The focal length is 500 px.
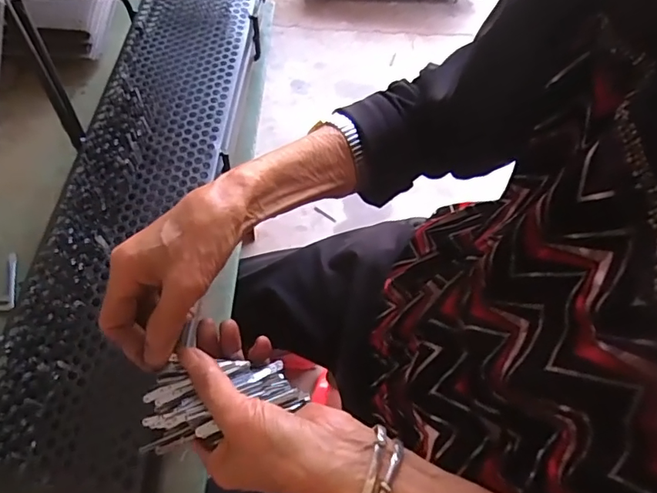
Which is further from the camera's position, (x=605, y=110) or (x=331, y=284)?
(x=331, y=284)

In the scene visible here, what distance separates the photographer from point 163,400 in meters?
0.326

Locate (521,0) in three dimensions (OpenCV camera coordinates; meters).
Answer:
(0.120, -0.156, 0.325)

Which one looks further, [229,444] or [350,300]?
[350,300]

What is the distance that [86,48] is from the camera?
1.989ft

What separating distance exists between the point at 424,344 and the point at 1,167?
1.610 ft

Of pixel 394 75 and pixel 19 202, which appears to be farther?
pixel 394 75

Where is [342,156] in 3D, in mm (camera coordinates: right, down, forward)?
(9, -70, 391)

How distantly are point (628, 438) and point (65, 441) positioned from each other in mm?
337

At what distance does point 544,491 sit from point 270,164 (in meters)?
0.252

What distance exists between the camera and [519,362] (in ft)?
0.977

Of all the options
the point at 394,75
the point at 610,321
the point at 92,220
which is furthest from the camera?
the point at 394,75

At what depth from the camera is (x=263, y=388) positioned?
34.0 cm

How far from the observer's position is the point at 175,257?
0.313 m

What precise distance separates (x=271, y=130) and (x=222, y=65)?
2.692 feet

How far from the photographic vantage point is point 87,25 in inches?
23.03

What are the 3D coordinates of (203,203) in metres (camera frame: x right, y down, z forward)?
(-0.082, -0.028, 0.320)

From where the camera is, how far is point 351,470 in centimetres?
28.7

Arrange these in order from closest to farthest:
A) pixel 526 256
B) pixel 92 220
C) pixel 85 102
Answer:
pixel 526 256
pixel 92 220
pixel 85 102

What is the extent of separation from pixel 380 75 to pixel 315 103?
261 mm

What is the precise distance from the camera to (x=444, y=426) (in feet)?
1.283

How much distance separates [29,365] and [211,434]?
0.507 feet

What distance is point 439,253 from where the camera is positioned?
1.495 ft
